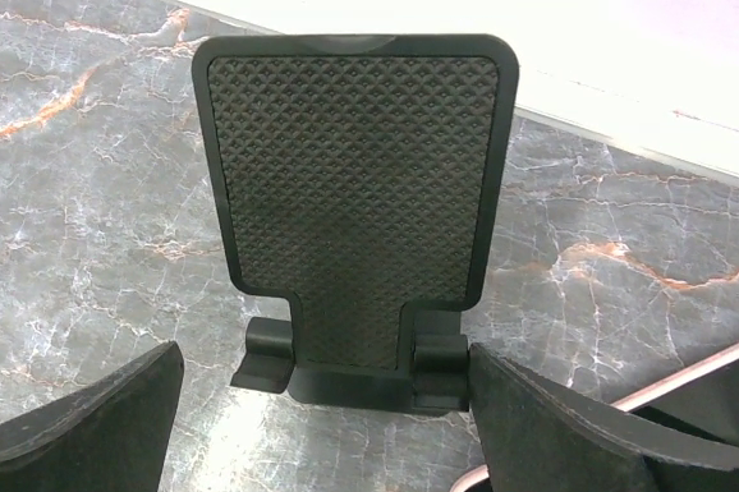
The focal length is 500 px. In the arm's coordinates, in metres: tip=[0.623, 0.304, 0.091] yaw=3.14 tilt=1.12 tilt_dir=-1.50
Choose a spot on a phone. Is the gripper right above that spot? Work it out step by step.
Phone: at (697, 401)
Going straight down, the gripper lands at: (344, 372)
Error right in the picture ≈ 0.131 m
Error up in the picture ≈ -0.014 m
Picture right, in the arm's axes = (cos(yaw), sin(yaw)) = (cos(3.14), sin(3.14)) = (-1.000, 0.002)
Picture up, in the arm's axes = (-sin(yaw), cos(yaw)) = (-0.002, -1.000)
Move = error right × picture right + error up × picture up = 0.131 × (-1.000, 0.002) + (-0.014) × (-0.002, -1.000) = (-0.131, 0.014) m
Target = tip + move = (0.623, 0.304) + (-0.131, 0.014) = (0.492, 0.318) m
Length of the move = √((-0.131)² + 0.014²) = 0.132 m
Lined up (within 0.02 m)? 0.132 ≥ 0.02, so no
